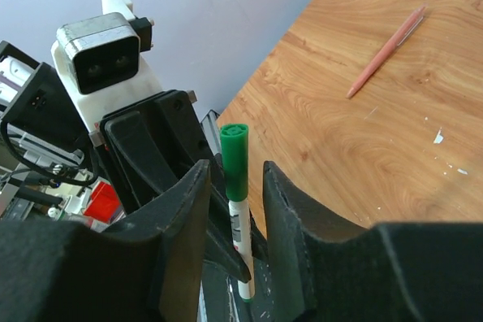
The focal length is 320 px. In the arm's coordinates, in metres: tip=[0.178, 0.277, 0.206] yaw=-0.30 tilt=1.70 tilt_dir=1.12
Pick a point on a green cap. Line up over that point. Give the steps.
Green cap: pixel (235, 134)
Spot straight below the gripper: (428, 295)
Error right in the image ≈ 0.022 m (measured in the arm's xy plane; from this camera angle, the point appears left of the landing spot)
Error up in the image ≈ -0.008 m (measured in the arm's xy plane; from this camera angle, the point appears above the landing spot)
Image right, in the arm's axes = (cos(yaw), sin(yaw)) = (cos(-0.30), sin(-0.30)) = (0.955, -0.296)
Image up, in the arm's axes = (-sin(yaw), cos(yaw)) = (0.296, 0.955)
Move = error right * image right + error up * image up = 0.022 * (0.955, -0.296) + (-0.008) * (0.296, 0.955) = (0.019, -0.014) m
New position = tip + move = (0.178, 0.277) + (0.019, -0.014) = (0.197, 0.263) m
Length of the move = sqrt(0.019^2 + (-0.014)^2) = 0.024 m
Lined up before the move (within 0.02 m)? 0.024 >= 0.02, so no
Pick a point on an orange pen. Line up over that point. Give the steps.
Orange pen: pixel (415, 19)
Spot straight below the gripper: (428, 295)
Error right in the image ≈ 0.131 m (measured in the arm's xy plane; from this camera angle, the point appears left of the landing spot)
Error up in the image ≈ 0.282 m
Image right, in the arm's axes = (cos(yaw), sin(yaw)) = (cos(-0.30), sin(-0.30)) = (0.955, -0.296)
Image up, in the arm's axes = (-sin(yaw), cos(yaw)) = (0.296, 0.955)
Move = error right * image right + error up * image up = 0.131 * (0.955, -0.296) + 0.282 * (0.296, 0.955) = (0.209, 0.231) m
New position = tip + move = (0.178, 0.277) + (0.209, 0.231) = (0.387, 0.508) m
Length of the move = sqrt(0.209^2 + 0.231^2) = 0.312 m
Lined up before the move (within 0.02 m)? 0.312 >= 0.02, so no
